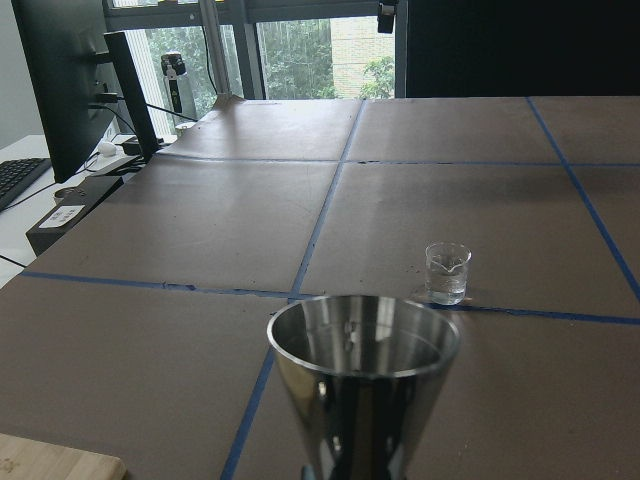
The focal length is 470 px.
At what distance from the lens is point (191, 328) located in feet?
1.760

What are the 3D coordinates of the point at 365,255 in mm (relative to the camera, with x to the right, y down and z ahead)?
(61, 17, 633)

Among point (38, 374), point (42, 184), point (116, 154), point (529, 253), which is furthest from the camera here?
point (116, 154)

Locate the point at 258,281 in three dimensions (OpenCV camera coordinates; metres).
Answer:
(-0.080, 0.050, 0.602)

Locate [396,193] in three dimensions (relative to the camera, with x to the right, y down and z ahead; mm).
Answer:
(127, -82, 775)

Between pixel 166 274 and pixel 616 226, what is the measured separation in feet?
2.050

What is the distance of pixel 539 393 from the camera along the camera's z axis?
1.407 ft

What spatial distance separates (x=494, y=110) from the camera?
108.4 centimetres

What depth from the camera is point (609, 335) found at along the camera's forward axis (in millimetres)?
481

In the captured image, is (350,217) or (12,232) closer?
(350,217)

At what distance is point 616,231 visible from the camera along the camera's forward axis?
0.636m

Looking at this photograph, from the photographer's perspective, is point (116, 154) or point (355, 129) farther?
point (116, 154)

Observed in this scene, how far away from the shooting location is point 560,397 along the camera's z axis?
42.3 centimetres

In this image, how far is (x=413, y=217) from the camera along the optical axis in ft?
2.320

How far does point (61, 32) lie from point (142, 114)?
0.782 ft

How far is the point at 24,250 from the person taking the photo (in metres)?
0.893

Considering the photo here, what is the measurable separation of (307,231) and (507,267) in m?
0.281

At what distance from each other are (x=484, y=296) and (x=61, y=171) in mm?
720

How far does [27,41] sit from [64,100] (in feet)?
0.419

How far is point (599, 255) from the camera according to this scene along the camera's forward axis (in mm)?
595

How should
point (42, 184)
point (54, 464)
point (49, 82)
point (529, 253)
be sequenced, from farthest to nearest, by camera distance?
point (42, 184) → point (49, 82) → point (529, 253) → point (54, 464)

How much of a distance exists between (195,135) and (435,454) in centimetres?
90.1
